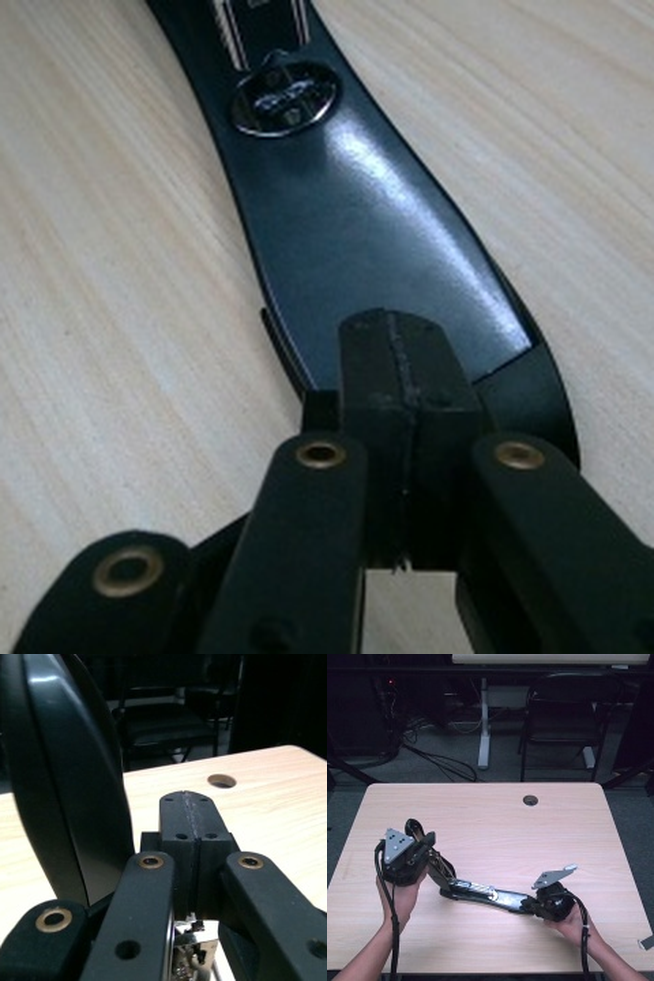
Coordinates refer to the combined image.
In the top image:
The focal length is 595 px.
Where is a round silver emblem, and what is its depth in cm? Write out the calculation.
Pixel: (287, 96)
Edges: (235, 99), (333, 99)
Apparent size = 333 - 235 = 98 px
Actual size ~ 2.5 cm
Depth = focal length * actual size / apparent size = 595 * 2.5 / 98 = 15.2 cm
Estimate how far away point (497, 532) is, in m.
0.062
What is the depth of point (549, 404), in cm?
9.5
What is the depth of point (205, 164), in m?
0.159
